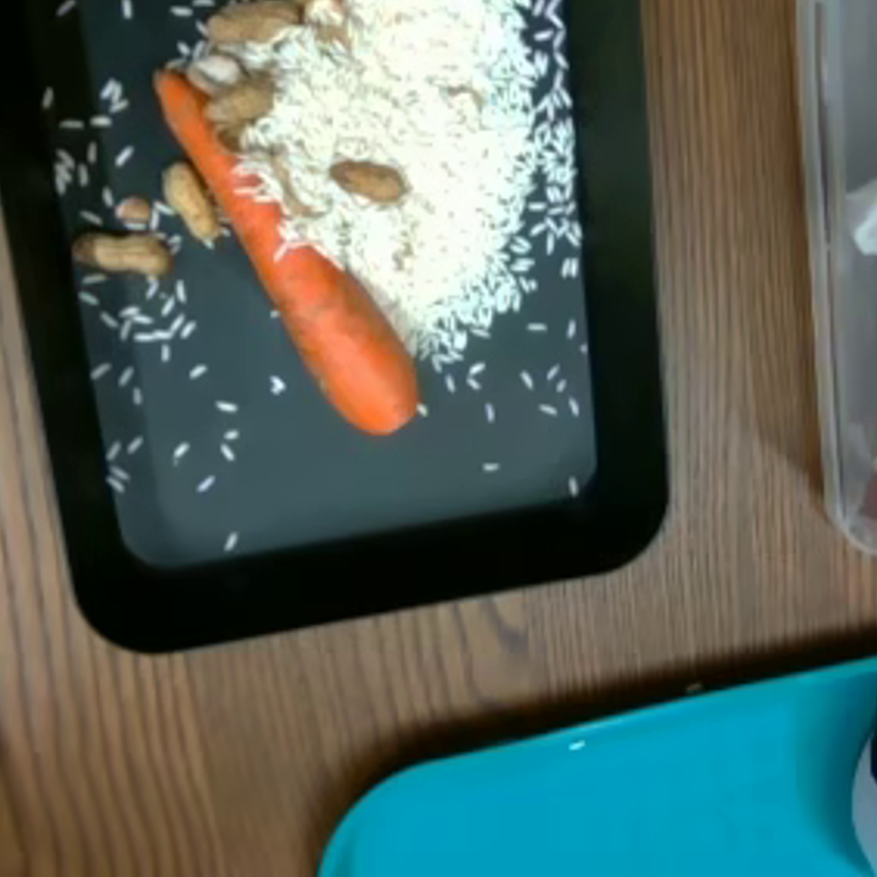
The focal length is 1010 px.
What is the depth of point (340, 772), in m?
0.36
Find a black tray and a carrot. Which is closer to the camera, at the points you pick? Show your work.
Black tray: at (511, 499), depth ≈ 35.6 cm
Carrot: at (352, 352), depth ≈ 31.2 cm
Depths: 31.2 < 35.6
Closer to the camera: carrot
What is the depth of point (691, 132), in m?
0.34
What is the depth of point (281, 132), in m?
0.30
